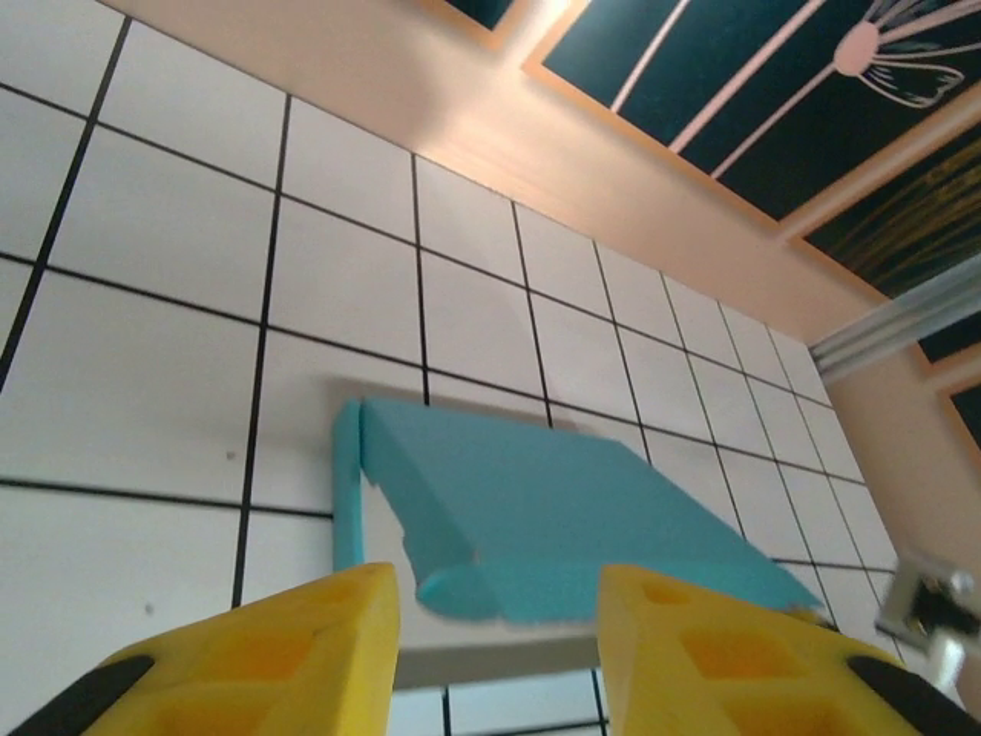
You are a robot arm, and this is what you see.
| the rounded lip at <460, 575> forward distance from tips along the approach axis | 77 mm |
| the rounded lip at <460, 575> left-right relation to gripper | Left |
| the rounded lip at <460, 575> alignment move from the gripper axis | 11 mm to the left, 73 mm down |
